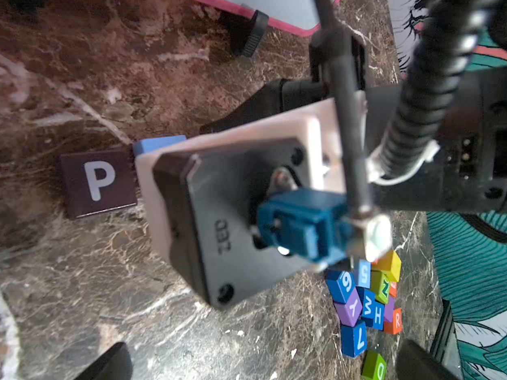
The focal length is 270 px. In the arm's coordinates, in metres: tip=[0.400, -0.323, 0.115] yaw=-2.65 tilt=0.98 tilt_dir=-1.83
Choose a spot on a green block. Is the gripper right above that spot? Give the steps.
Green block: at (373, 372)
Spot straight below the gripper: (150, 315)
Gap right in the image ≈ 0.269 m
Gap up in the image ≈ -0.097 m
Image right, in the arm's axes = (cos(yaw), sin(yaw)) = (cos(-2.65), sin(-2.65)) = (-0.882, -0.472)
Image up, in the arm's axes = (-sin(yaw), cos(yaw)) = (0.472, -0.882)
Move = gap right × image right + gap up × image up = 0.269 × (-0.882, -0.472) + (-0.097) × (0.472, -0.882) = (-0.283, -0.041) m
Target = tip + move = (0.400, -0.323) + (-0.283, -0.041) = (0.117, -0.364) m
Distance to move = √((-0.283)² + (-0.041)²) = 0.286 m
Lined up (within 0.02 m)? 0.286 ≥ 0.02, so no
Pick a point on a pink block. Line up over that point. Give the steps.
Pink block: at (349, 311)
Spot straight below the gripper: (150, 315)
Gap right in the image ≈ 0.209 m
Gap up in the image ≈ -0.023 m
Image right, in the arm's axes = (cos(yaw), sin(yaw)) = (cos(-2.65), sin(-2.65)) = (-0.882, -0.472)
Image up, in the arm's axes = (-sin(yaw), cos(yaw)) = (0.472, -0.882)
Move = gap right × image right + gap up × image up = 0.209 × (-0.882, -0.472) + (-0.023) × (0.472, -0.882) = (-0.195, -0.078) m
Target = tip + move = (0.400, -0.323) + (-0.195, -0.078) = (0.205, -0.401) m
Distance to move = √((-0.195)² + (-0.078)²) = 0.210 m
Lined up before moving (within 0.02 m)? 0.210 ≥ 0.02, so no
